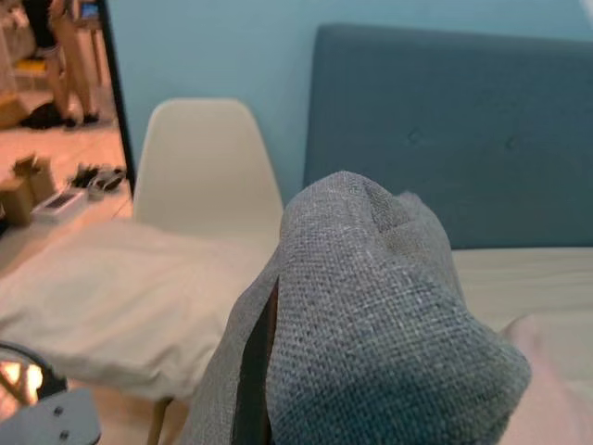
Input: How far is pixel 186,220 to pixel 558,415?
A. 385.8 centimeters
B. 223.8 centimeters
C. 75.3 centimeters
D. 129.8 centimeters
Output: C
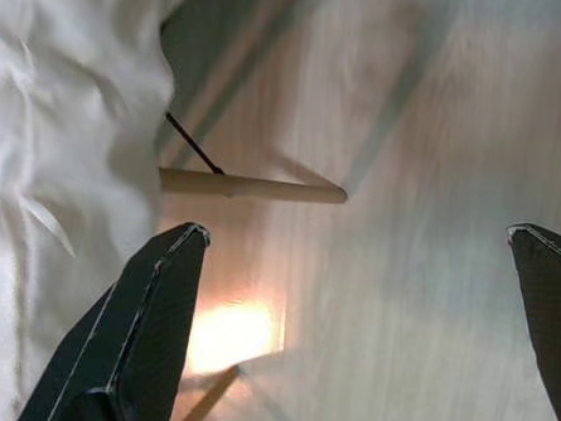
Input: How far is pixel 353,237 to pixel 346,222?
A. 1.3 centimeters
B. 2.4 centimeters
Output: B
